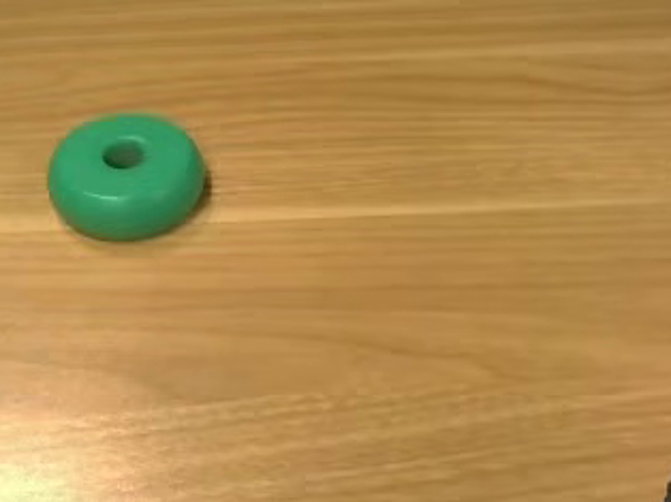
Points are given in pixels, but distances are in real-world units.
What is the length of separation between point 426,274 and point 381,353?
40 mm

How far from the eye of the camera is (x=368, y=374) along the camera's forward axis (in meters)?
0.26

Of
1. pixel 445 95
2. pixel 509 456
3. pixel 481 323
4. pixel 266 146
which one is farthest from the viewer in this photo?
pixel 445 95

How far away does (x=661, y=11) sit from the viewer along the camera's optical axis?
44.5 cm

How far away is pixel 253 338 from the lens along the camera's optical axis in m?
0.27

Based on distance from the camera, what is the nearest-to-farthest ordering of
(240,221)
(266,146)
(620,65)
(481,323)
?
(481,323)
(240,221)
(266,146)
(620,65)

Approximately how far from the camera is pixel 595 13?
43.9 cm

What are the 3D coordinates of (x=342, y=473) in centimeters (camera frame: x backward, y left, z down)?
(-23.9, -0.2, 6.3)

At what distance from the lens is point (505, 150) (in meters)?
0.35

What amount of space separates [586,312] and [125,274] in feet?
0.52

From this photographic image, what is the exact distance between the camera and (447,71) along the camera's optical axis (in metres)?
0.39

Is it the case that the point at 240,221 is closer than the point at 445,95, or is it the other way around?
the point at 240,221

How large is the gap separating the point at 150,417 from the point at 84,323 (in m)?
0.04

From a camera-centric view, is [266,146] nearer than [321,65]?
Yes

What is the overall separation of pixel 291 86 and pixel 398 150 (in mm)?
63

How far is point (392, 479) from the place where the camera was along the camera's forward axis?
0.784ft

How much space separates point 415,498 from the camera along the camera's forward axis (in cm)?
23.5

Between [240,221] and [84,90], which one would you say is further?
[84,90]

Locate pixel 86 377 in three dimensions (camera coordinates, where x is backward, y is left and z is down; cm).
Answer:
(-25.5, 7.7, 3.9)

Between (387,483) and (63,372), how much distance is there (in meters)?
0.10

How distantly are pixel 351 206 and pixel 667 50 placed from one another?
200 millimetres

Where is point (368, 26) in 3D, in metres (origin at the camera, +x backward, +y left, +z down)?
(-0.416, -0.016, -0.112)

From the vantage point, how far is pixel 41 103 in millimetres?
353
